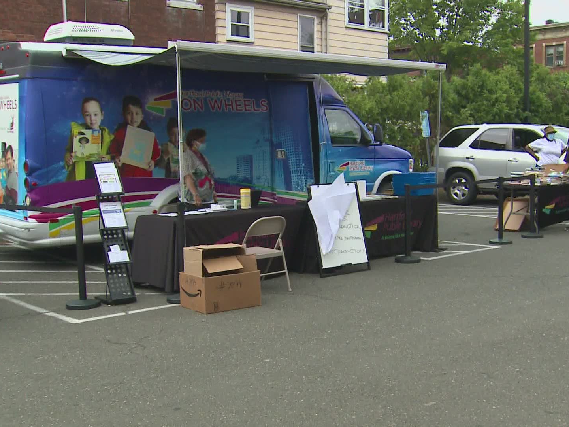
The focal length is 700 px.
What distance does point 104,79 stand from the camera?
383 inches

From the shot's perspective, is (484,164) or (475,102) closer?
(484,164)

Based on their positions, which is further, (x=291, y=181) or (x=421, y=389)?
(x=291, y=181)

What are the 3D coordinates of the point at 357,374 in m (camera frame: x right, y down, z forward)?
(0.54, 1.19, 5.18)

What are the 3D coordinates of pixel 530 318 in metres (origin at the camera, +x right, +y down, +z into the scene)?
(2.37, 1.01, 6.68)

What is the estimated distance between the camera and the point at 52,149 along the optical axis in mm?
9269

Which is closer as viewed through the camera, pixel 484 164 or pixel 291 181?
pixel 291 181

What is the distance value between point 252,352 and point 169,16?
53.4 feet

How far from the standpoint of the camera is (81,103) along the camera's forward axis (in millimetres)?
9502

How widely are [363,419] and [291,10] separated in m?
20.4

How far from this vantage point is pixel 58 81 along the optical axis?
931cm

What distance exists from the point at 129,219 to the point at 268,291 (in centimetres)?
277

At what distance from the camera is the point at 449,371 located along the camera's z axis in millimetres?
5195

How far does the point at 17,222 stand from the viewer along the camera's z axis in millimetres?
9362

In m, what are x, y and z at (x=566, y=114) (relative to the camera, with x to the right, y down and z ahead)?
(9.39, -3.29, 23.05)

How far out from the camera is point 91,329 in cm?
666

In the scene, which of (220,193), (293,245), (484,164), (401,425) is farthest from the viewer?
(484,164)

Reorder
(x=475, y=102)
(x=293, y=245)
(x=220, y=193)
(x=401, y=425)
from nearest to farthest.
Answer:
(x=401, y=425) → (x=293, y=245) → (x=220, y=193) → (x=475, y=102)

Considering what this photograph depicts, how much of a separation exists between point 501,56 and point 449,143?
20.0 m

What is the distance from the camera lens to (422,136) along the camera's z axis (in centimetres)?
1944

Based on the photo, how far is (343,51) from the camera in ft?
79.8

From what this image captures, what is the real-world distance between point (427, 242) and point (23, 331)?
20.2ft

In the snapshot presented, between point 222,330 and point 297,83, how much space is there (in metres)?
6.37
